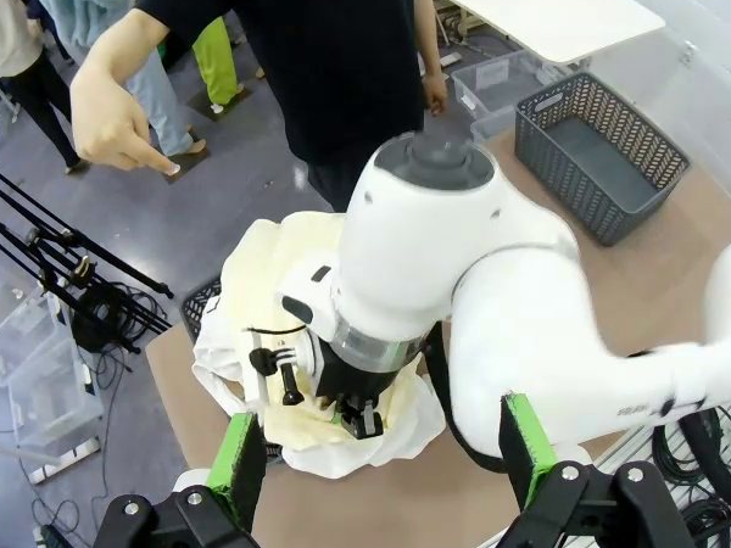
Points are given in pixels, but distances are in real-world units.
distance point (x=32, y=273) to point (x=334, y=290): 128 cm.
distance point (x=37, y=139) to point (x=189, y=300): 337 cm.
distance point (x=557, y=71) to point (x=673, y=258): 172 cm.
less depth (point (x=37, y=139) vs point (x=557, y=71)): Point (x=557, y=71).
